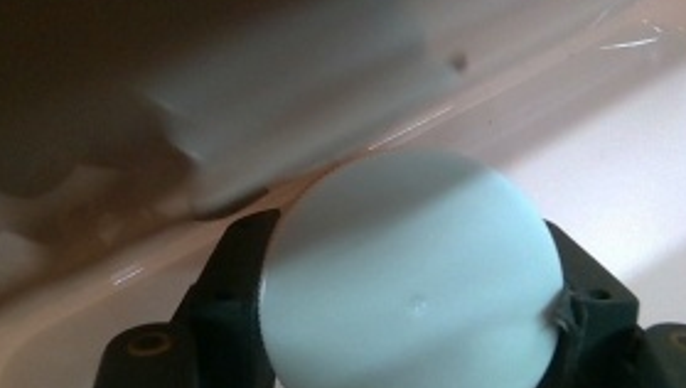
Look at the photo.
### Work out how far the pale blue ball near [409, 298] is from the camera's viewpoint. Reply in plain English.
2.8 inches from the camera.

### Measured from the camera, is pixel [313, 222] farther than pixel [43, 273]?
No

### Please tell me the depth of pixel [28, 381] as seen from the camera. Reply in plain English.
That's 4.6 inches.

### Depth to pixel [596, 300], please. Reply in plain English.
It's roughly 2.9 inches from the lens.

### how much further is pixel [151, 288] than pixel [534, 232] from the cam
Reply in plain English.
Approximately 1.7 inches.

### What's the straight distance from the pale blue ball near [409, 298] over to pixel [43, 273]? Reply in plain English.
Around 3.5 inches, point to point.

